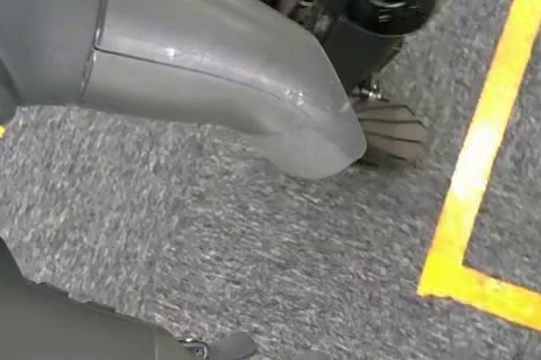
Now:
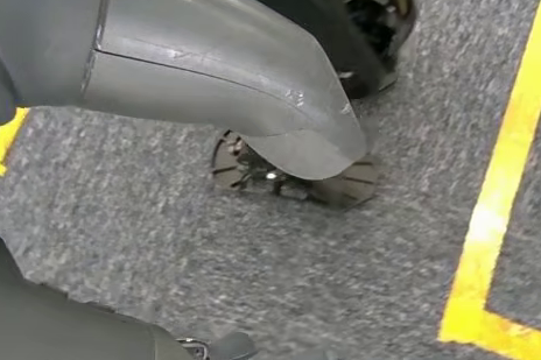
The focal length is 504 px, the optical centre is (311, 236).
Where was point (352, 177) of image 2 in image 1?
hidden
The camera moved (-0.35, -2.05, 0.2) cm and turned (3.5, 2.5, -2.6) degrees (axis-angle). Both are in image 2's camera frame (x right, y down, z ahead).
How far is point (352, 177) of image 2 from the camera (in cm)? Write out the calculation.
Match in image 1: hidden, so can't triangulate
Estimated depth ~ 70.3 cm
